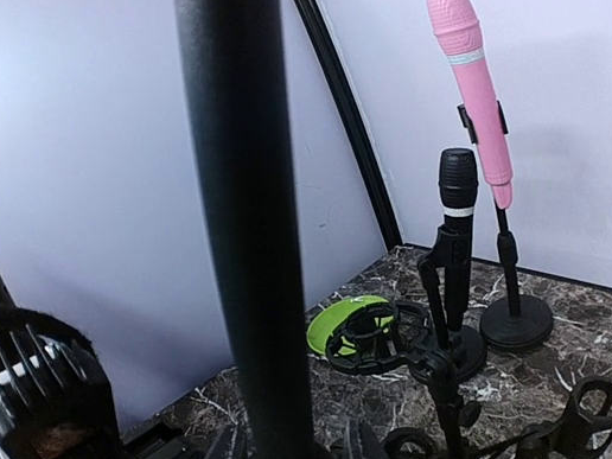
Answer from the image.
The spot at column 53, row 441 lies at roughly 9.4 cm from the camera.
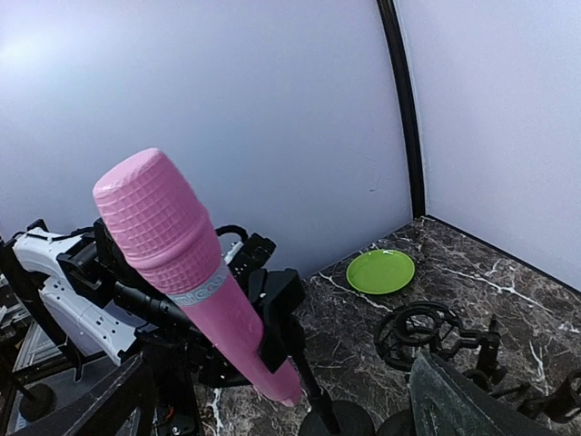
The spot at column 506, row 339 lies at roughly 40.7 cm from the camera.
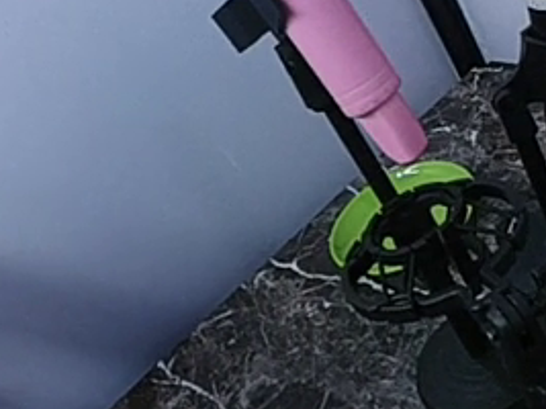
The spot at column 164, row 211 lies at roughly 74.1 cm from the camera.
